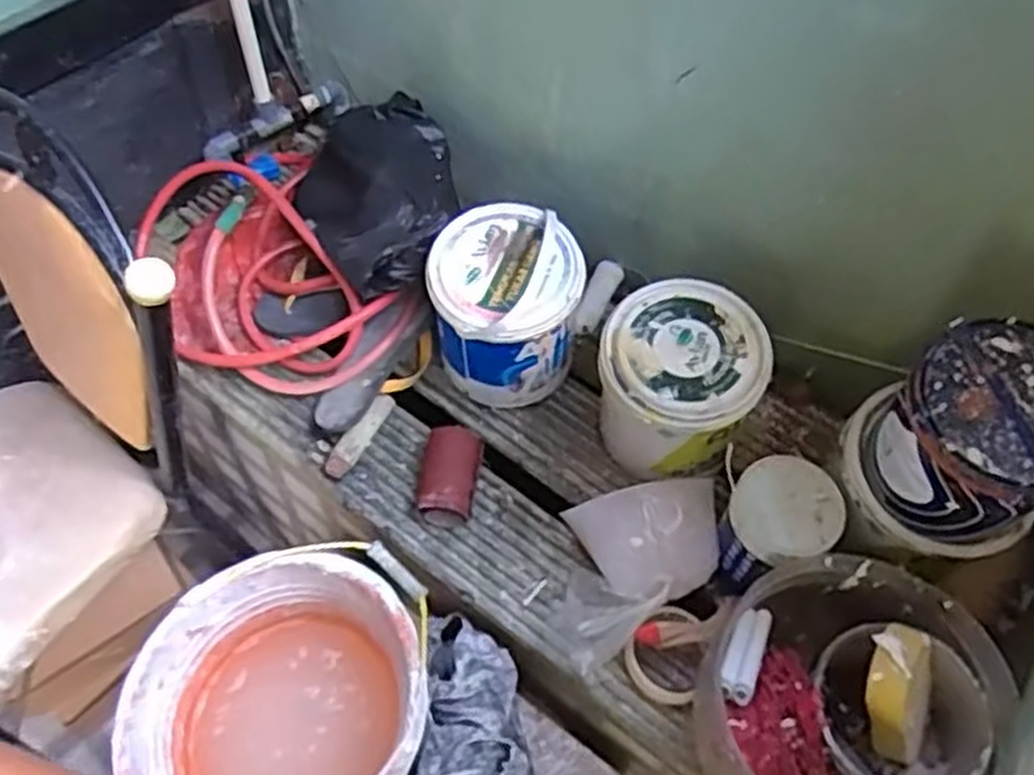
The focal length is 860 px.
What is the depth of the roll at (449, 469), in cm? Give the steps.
Edge pixels: (458, 425), (437, 525)
Physical size ≈ 12.1 cm
Size in the image = √((458 - 437)² + (525 - 425)²) = 102 px
Distance = focal length · physical size / size in the image = 860 · 12.1 / 102 = 102.0 cm
